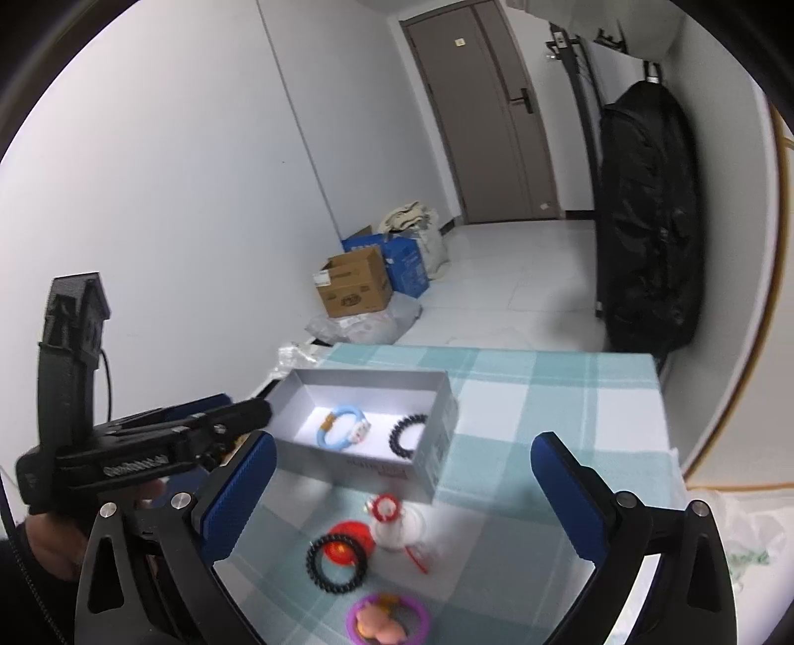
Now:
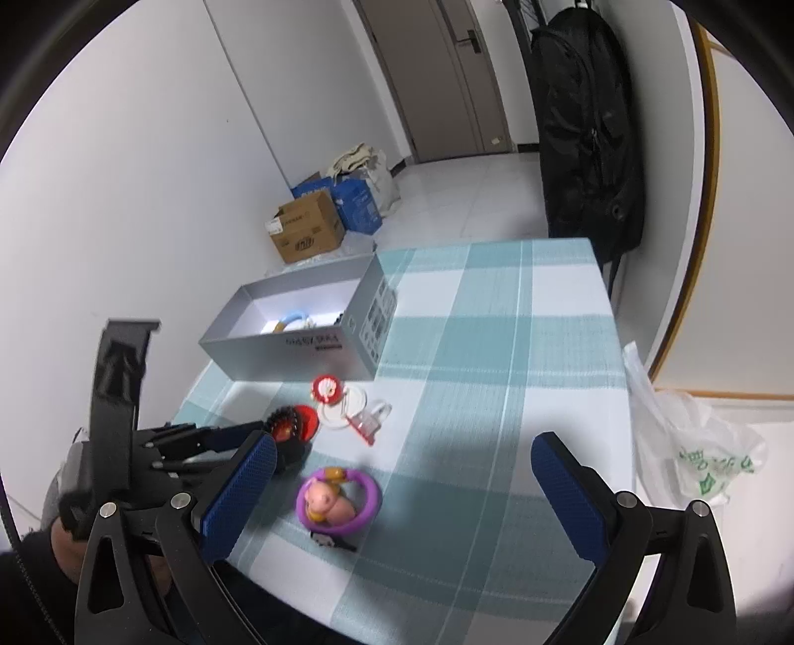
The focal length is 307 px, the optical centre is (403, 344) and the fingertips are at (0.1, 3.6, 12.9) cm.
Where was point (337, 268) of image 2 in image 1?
[401, 376]
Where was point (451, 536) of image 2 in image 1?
out of view
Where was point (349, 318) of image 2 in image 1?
[419, 453]
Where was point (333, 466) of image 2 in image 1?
[387, 591]
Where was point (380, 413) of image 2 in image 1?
[438, 545]
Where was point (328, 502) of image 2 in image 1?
[379, 623]
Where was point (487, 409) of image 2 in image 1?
[543, 548]
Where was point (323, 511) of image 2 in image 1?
[373, 630]
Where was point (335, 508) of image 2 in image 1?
[386, 629]
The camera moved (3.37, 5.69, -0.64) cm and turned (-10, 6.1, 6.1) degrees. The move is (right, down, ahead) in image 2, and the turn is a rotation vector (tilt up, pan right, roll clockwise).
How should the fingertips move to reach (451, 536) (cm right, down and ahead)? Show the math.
In image 1: out of view, so can't triangulate
Depth by eye ≈ 14.4 cm
Right of the camera ≈ 2.6 cm
Down from the camera ≈ 10.6 cm
From the fingertips = (right, down, depth) − fingertips = (2.6, 10.6, 14.4) − (0.1, 3.6, 12.9) = (2.5, 7.0, 1.5) cm
Between the fingers? no
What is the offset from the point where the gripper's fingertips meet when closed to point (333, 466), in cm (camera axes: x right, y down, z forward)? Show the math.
In image 1: (387, 591)
Lens distortion: too large to triangulate
Depth by eye ≈ 18.2 cm
Right of the camera ≈ -4.5 cm
Down from the camera ≈ 7.8 cm
From the fingertips = (right, down, depth) − fingertips = (-4.5, 7.8, 18.2) − (0.1, 3.6, 12.9) = (-4.6, 4.2, 5.3) cm
Between the fingers? no
